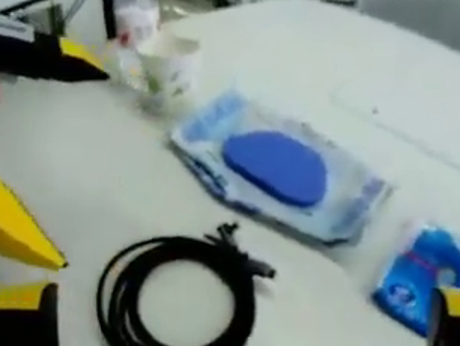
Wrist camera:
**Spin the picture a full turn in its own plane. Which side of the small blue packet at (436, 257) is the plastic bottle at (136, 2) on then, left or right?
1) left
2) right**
1)

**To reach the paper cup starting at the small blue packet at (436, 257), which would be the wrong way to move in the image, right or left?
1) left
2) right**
2)

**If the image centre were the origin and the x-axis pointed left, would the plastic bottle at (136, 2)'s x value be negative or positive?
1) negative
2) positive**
2)

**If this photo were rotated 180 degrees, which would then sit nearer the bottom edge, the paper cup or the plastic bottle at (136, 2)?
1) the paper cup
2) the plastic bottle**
2)

